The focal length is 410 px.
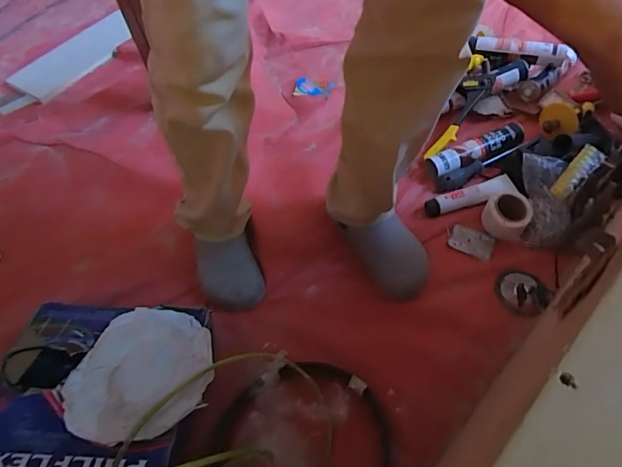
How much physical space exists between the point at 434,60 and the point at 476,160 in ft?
1.41

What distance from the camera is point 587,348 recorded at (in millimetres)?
238

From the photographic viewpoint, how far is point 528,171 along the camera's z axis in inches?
30.22

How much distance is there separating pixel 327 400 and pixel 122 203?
2.043 ft

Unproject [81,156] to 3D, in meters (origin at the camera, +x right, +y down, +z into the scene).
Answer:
(-0.541, -0.181, 0.979)

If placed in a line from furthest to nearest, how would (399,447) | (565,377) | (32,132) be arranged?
(32,132), (399,447), (565,377)

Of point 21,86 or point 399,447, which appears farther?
point 21,86

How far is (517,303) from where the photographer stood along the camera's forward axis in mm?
689

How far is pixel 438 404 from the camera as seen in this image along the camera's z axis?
2.004ft

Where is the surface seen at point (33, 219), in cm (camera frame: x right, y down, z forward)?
(-58.5, -2.9, 87.3)

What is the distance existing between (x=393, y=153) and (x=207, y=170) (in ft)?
0.84

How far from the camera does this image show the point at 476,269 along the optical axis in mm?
741

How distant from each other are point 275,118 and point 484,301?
613 mm

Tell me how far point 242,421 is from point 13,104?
111.2cm

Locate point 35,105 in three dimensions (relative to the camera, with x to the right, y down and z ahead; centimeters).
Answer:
(-74.0, -34.5, 111.5)

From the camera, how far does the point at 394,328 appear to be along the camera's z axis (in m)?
0.70

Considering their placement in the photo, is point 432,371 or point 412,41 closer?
point 412,41

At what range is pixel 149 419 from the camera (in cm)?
52.3

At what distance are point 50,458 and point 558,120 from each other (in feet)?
3.38

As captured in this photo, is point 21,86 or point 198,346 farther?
point 21,86

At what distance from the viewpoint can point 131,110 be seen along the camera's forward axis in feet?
3.65

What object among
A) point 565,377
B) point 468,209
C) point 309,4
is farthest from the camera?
point 309,4

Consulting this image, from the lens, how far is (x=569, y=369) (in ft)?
0.77
